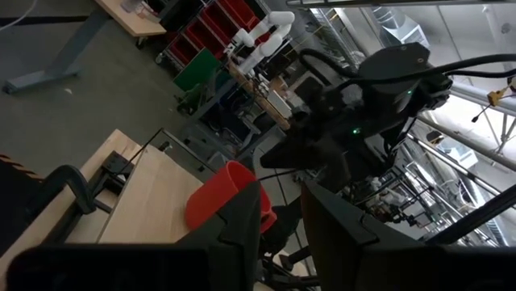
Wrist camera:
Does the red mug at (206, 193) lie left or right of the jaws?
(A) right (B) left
(B) left
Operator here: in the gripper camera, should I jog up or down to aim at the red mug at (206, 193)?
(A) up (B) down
(B) down
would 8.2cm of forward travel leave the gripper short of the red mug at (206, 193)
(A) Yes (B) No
(A) Yes
